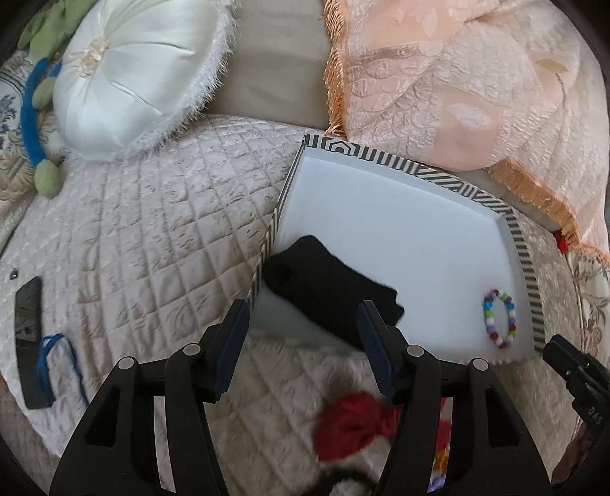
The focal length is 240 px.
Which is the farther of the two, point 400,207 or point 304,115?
point 304,115

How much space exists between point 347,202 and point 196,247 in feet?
0.53

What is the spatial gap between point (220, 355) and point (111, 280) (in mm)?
187

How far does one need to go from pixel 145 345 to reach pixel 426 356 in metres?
0.20

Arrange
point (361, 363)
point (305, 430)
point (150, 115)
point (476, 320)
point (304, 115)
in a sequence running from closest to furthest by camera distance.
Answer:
point (305, 430) < point (361, 363) < point (476, 320) < point (150, 115) < point (304, 115)

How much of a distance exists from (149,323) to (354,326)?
167 mm

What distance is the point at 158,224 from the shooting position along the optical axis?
0.22 metres

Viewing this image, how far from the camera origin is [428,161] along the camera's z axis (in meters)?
0.31

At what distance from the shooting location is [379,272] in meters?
0.21

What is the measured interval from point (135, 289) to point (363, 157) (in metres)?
0.29

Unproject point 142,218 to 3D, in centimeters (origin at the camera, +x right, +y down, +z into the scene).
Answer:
(-17.8, -3.5, 21.7)

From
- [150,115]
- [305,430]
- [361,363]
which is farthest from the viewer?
[150,115]

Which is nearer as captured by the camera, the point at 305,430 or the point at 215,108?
the point at 305,430

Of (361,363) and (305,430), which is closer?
(305,430)

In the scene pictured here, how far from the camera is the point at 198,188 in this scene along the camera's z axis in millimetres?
248

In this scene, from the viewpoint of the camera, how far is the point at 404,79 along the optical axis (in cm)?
23.1

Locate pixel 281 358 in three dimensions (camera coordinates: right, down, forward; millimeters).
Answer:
(-15, 82, 165)

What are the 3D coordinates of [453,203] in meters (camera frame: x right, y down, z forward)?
(0.214, -0.066, 0.280)

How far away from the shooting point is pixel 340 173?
27.3 centimetres

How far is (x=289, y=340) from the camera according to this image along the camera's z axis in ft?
0.55

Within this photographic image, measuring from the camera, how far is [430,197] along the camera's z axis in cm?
27.7

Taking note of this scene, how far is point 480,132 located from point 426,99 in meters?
0.10

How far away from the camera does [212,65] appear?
219 millimetres
